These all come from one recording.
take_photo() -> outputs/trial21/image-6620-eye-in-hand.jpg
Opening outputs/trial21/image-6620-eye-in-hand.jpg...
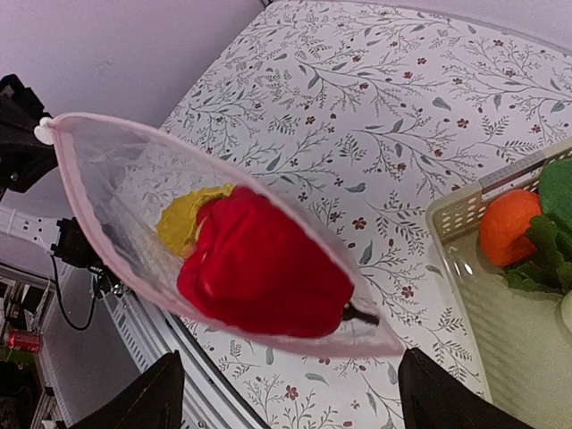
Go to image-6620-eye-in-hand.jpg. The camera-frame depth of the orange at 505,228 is 229 mm.
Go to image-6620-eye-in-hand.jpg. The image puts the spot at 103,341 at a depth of 516 mm.
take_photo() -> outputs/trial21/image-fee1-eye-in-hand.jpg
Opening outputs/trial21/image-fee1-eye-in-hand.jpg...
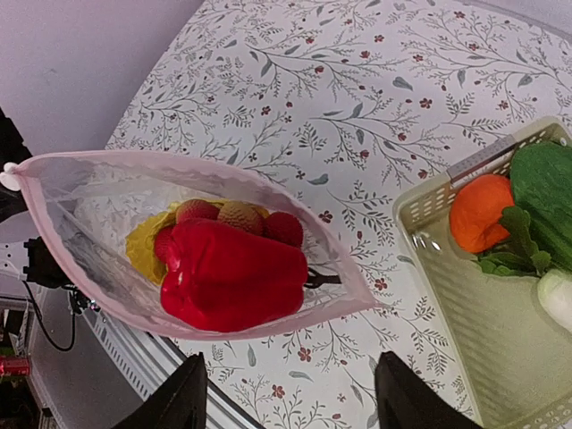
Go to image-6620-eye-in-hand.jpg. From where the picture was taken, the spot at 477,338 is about 259 mm away.
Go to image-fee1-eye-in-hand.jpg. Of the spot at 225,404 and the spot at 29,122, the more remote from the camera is the spot at 29,122.
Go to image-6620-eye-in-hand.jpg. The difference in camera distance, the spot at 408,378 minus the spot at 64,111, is -460 mm.
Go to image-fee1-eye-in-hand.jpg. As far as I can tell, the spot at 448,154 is 327 mm from the camera.
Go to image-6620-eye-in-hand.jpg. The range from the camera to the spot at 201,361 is 399 mm.
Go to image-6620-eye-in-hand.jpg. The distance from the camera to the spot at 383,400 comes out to 279 mm.
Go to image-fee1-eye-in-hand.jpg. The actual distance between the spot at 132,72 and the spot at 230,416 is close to 760 mm.
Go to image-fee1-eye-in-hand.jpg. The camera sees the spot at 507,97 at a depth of 307 mm.
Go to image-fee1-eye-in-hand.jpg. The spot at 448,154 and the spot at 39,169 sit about 386 mm from each other.
